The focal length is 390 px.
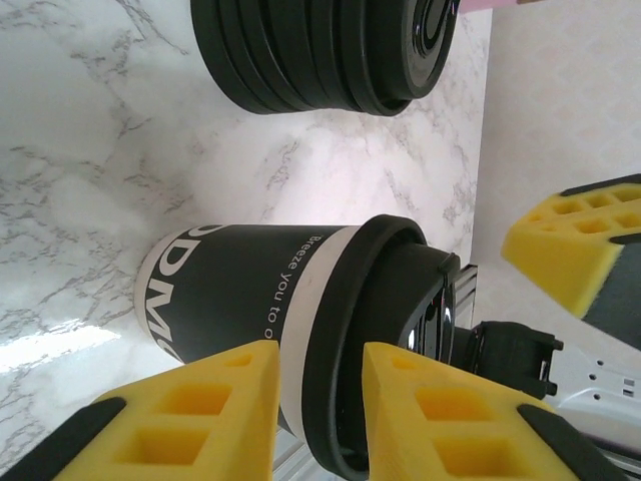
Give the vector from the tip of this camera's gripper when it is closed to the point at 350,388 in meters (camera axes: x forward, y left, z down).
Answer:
(0.007, -0.007, 0.009)

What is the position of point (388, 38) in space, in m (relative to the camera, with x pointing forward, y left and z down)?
(0.147, -0.026, -0.076)

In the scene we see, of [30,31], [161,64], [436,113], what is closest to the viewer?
[30,31]

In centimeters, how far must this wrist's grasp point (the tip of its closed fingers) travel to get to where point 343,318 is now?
1.2

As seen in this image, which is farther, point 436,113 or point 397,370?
point 436,113

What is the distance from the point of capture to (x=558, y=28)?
0.637 metres

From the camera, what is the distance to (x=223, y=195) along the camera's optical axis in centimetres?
21.1

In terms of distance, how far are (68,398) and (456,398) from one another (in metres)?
0.156

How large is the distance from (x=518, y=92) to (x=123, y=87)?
27.64 inches

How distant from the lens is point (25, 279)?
0.456 ft

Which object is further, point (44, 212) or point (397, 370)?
point (44, 212)

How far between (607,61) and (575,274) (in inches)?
25.55

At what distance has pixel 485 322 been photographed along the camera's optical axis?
1.534 feet

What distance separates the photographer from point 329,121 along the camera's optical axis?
0.284m

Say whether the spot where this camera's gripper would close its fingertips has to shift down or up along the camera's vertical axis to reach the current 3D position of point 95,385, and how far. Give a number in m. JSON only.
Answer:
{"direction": "down", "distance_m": 0.032}

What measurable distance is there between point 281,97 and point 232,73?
2.6cm

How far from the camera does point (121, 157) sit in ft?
0.533

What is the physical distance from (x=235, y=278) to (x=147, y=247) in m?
0.067

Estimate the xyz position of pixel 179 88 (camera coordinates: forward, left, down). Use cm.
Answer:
(18.1, 6.5, -7.0)

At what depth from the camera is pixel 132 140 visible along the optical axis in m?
0.166

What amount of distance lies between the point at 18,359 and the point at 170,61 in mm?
135

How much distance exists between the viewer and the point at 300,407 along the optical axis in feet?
0.335

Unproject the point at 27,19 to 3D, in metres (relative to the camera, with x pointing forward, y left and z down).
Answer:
(0.131, 0.098, -0.074)

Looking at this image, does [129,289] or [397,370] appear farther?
[129,289]

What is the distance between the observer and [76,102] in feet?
0.478

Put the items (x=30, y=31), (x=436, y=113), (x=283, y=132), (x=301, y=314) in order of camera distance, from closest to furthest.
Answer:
1. (x=301, y=314)
2. (x=30, y=31)
3. (x=283, y=132)
4. (x=436, y=113)

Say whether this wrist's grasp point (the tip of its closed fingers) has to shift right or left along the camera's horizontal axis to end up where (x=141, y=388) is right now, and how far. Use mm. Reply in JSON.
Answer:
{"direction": "left", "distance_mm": 31}
